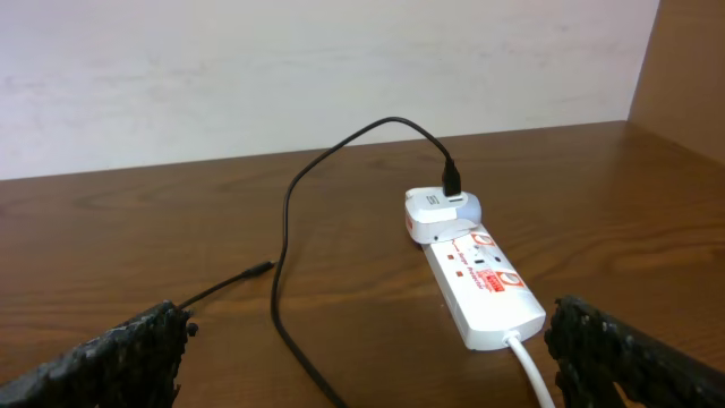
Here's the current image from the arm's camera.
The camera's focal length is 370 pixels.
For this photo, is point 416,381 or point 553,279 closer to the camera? Point 416,381 is closer.
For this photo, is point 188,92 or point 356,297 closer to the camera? Point 356,297 is closer.
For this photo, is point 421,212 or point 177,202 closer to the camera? Point 421,212 is closer.
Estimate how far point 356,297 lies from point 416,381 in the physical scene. Close to 3.6 inches.
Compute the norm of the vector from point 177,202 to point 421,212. Around 13.0 inches, point to point.
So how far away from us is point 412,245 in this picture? It's about 15.0 inches away.
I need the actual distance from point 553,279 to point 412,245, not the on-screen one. Best guess: 5.2 inches.
